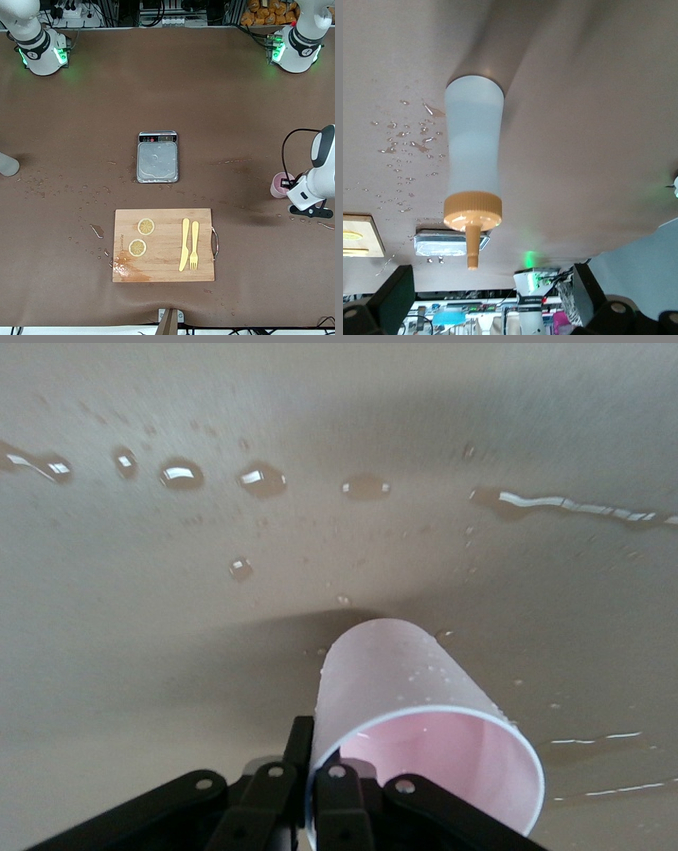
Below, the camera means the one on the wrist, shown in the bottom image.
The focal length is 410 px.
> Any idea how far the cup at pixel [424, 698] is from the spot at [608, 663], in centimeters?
~15.8cm
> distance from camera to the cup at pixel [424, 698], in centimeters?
~12.1cm
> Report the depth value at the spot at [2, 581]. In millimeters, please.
~204mm
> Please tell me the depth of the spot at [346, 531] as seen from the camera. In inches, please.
~7.7in
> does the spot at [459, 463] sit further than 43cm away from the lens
no
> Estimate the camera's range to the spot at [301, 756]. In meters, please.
~0.131m
